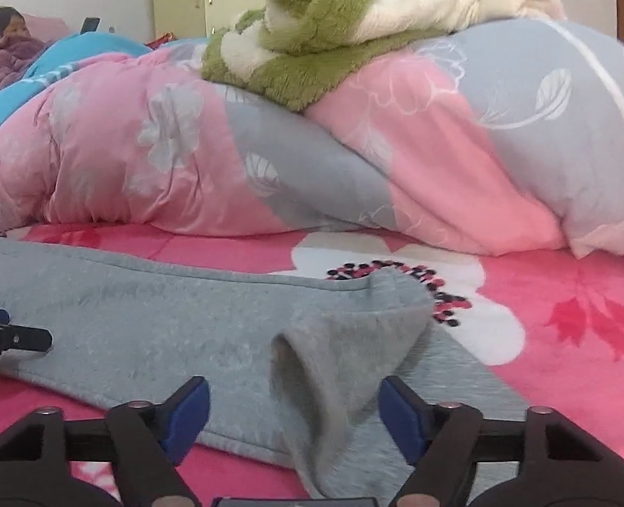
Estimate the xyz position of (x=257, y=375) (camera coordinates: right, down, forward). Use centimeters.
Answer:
(-3.6, 8.0, 26.7)

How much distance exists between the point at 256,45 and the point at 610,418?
46.7cm

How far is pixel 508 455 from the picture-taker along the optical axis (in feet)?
0.26

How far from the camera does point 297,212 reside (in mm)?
450

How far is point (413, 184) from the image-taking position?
0.40 meters

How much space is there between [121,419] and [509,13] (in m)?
0.52

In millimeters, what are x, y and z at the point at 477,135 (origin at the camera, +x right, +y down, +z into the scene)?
(153, -110, 358)

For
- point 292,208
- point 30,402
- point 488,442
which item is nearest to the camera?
point 488,442

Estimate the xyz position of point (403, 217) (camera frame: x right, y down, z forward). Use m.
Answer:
(0.092, -0.037, 0.416)

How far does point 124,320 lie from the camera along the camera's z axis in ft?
1.07

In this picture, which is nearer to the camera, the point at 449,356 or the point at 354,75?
the point at 449,356

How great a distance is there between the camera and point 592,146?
13.12 inches

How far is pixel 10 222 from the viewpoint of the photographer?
1.688 ft

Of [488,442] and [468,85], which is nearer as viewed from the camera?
[488,442]

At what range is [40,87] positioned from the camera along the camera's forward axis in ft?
1.83

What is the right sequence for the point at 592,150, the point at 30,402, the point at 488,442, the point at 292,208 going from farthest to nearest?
the point at 292,208 → the point at 592,150 → the point at 30,402 → the point at 488,442

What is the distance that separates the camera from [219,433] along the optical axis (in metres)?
0.22

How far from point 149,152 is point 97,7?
5.767 ft

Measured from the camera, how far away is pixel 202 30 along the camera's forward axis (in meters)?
1.92

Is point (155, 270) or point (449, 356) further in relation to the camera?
point (155, 270)

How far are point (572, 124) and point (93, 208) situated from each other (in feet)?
1.81

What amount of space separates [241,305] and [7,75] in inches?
38.46

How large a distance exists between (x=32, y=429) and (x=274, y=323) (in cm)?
25.4
